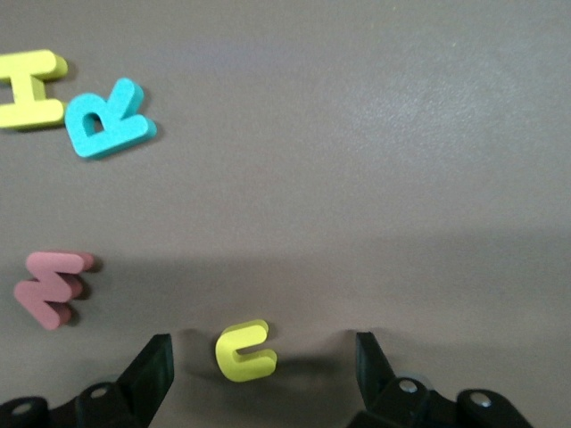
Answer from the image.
Input: what's the in-plane offset to the yellow letter at [24, 70] from the tool tip's line
I need it in mm. Return JSON. Positive means right and down.
Output: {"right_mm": -101, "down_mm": -123}
